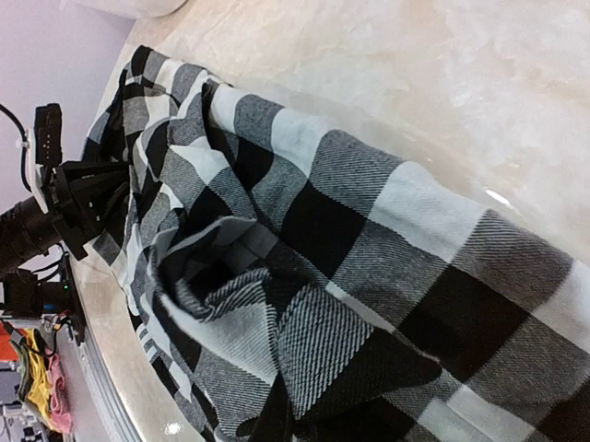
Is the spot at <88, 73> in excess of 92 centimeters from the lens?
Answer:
no
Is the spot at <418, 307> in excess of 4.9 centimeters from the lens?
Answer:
yes
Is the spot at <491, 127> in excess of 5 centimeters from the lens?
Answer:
yes
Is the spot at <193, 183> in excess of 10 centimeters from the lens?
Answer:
yes
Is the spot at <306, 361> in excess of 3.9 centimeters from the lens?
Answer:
yes
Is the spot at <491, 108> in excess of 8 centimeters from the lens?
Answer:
yes
